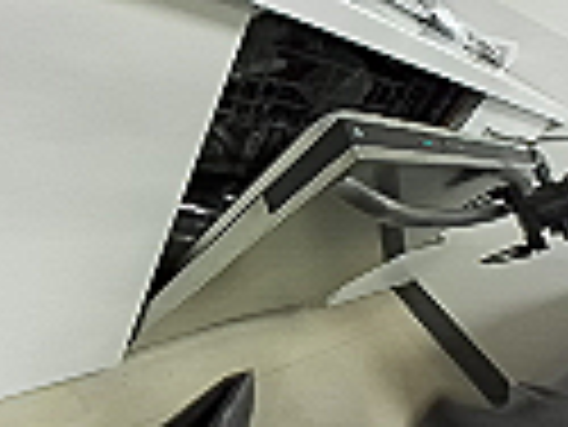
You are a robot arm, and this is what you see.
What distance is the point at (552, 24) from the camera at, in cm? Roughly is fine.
117
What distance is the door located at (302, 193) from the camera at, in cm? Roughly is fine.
49
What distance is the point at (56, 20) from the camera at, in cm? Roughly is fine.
40
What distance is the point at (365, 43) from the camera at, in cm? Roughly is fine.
54
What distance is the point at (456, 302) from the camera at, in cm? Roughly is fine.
146
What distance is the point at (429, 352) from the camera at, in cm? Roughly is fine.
145
